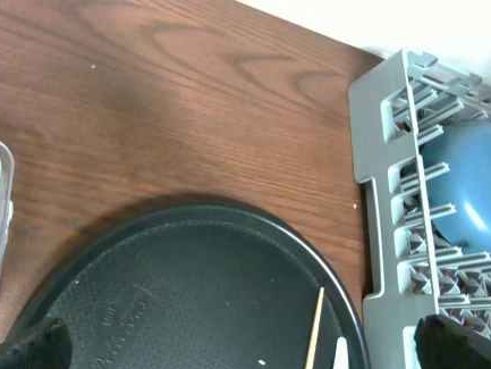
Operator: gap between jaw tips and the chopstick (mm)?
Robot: 347
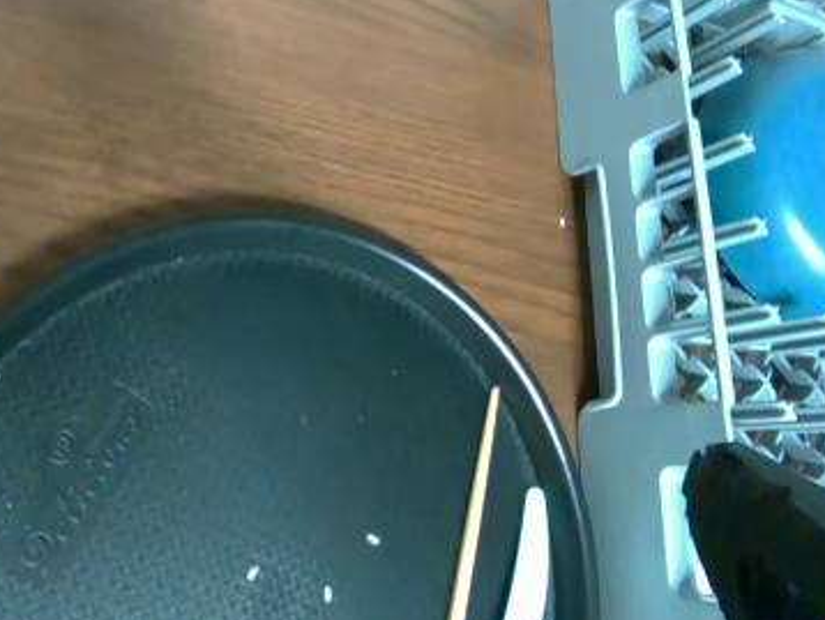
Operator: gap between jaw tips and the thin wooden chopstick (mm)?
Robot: 347
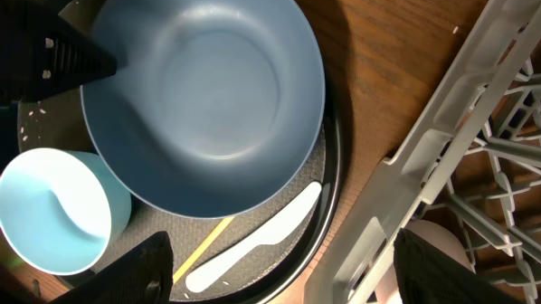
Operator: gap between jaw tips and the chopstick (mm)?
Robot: 239
